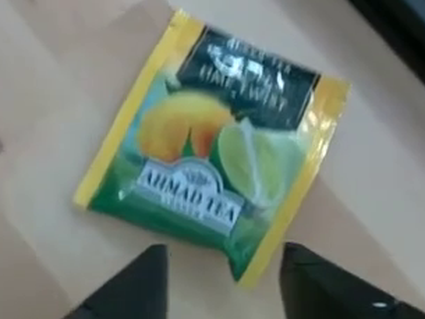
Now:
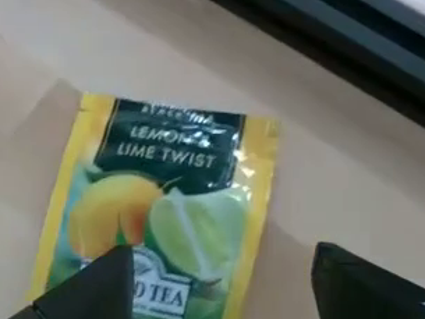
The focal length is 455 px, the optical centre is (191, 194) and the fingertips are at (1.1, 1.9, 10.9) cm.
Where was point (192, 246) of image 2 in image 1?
[252, 173]
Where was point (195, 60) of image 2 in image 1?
[283, 11]
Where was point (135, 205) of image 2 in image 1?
[207, 124]
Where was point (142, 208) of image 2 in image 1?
[213, 128]
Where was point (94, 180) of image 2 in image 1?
[171, 91]
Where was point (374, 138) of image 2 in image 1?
[418, 123]
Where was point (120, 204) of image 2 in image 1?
[193, 120]
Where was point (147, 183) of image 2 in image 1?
[221, 107]
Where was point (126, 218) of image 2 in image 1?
[196, 133]
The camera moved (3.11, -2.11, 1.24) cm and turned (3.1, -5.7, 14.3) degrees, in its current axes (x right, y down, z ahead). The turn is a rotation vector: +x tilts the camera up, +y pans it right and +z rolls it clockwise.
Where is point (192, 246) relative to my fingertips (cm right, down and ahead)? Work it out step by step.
Same point in image 1: (252, 173)
Lens distortion: small
With the camera's turn undone = (252, 173) rotated by (-3.1, 5.7, -14.3) degrees = (294, 177)
Shift in x = 294 - 192 = 102 px
Pixels from centre = 294 - 191 = 103 px
Depth = (focal length × move right - pixels from centre × move ahead) / shift = (455 × 3.11 - 103 × 1.24) / 102 = (1415.05 - 127.72) / 102 = 1287.33 / 102 = 12.6 cm
Right of the camera = (x - centre x) × depth / focal length = (192 - 191) × 12.6 / 455 = 0.0 cm
Down from the camera = (y - centre y) × depth / focal length = (246 - 194) × 12.6 / 455 = 1.4 cm
From the fingertips = (right, down, depth) - fingertips = (0.0, 1.4, 12.6) - (1.1, 1.9, 10.9) = (-1.1, -0.5, 1.7) cm
Would the fingertips close on that exact spot? no
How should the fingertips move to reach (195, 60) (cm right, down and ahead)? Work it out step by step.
Same point in image 1: (283, 11)
Lens distortion: small
With the camera's turn undone = (283, 11) rotated by (-3.1, 5.7, -14.3) degrees = (283, 13)
Shift in x = 283 - 195 = 88 px
Pixels from centre = 283 - 191 = 92 px
Depth = (focal length × move right - pixels from centre × move ahead) / shift = (455 × 3.11 - 92 × 1.24) / 88 = (1415.05 - 114.08) / 88 = 1300.97 / 88 = 14.8 cm
Right of the camera = (x - centre x) × depth / focal length = (195 - 191) × 14.8 / 455 = 0.1 cm
Down from the camera = (y - centre y) × depth / focal length = (60 - 194) × 14.8 / 455 = -4.4 cm
From the fingertips = (right, down, depth) - fingertips = (0.1, -4.4, 14.8) - (1.1, 1.9, 10.9) = (-1.0, -6.3, 3.9) cm
Would the fingertips close on that exact spot? no
